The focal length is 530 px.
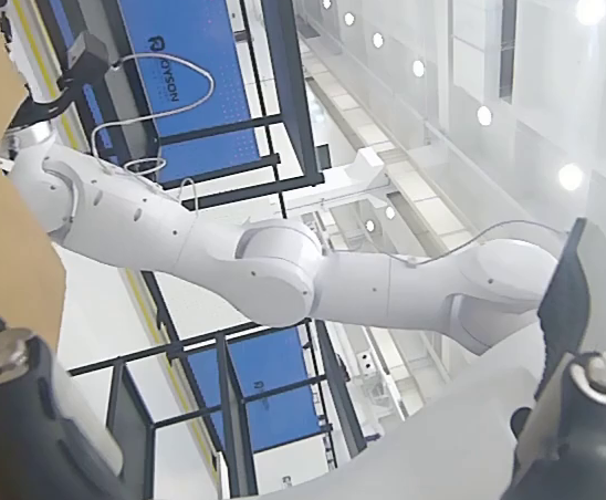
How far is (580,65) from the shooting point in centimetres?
487.9

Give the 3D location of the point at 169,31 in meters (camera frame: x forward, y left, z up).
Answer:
(2.788, 0.725, 1.182)

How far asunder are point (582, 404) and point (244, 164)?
3.297m

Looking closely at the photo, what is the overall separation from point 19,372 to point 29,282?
1.200 feet

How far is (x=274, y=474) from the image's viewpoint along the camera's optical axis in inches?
171.58

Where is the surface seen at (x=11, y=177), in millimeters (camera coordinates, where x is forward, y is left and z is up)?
(577, 320, 79)

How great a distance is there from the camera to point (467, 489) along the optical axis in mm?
406

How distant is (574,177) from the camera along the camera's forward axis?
5226mm

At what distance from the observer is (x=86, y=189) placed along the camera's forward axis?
0.620 meters

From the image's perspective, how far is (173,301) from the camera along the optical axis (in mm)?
3650

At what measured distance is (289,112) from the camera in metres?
1.080

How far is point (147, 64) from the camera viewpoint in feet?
9.223

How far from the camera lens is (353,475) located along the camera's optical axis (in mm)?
485

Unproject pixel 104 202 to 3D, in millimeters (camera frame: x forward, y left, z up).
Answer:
(627, 234, 56)

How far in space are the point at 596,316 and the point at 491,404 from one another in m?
0.382
